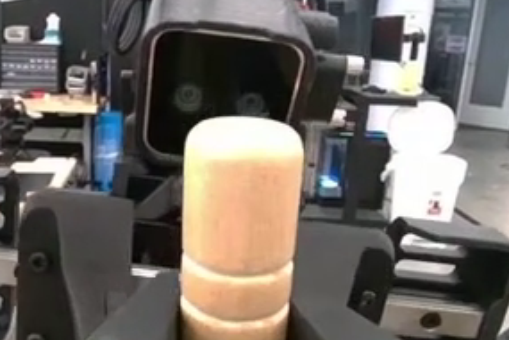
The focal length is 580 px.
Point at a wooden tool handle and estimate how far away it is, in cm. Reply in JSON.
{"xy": [243, 151], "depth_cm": 7.7}
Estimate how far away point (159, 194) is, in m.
0.179
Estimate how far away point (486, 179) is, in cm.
525.2
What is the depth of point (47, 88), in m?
4.748
